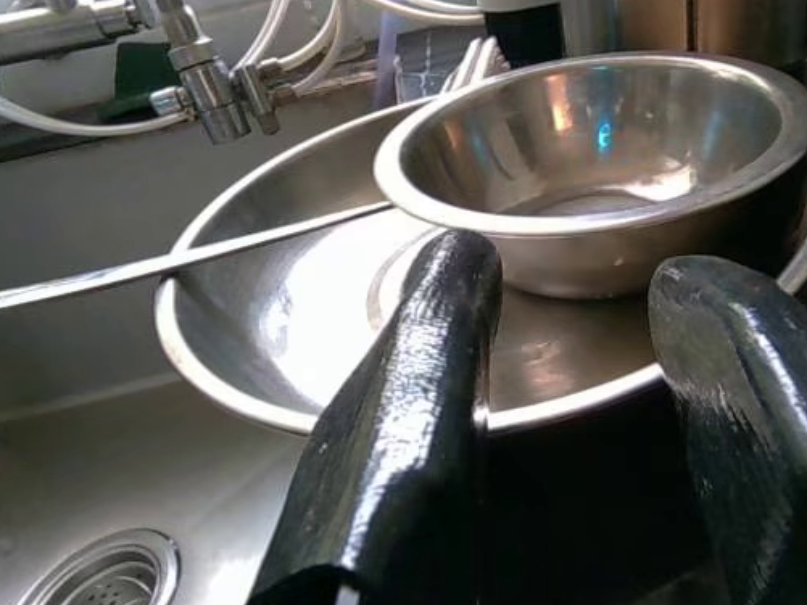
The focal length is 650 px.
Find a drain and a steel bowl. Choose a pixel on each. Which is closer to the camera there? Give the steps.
Drain: pixel (103, 599), depth ≈ 43.1 cm
Steel bowl: pixel (598, 168), depth ≈ 22.1 cm
Compare the depths: 22.1 < 43.1
Closer to the camera: steel bowl
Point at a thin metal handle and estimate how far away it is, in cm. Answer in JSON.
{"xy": [165, 264], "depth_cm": 18.5}
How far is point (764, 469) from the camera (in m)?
0.063
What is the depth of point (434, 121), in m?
0.217
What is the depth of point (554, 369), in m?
0.165
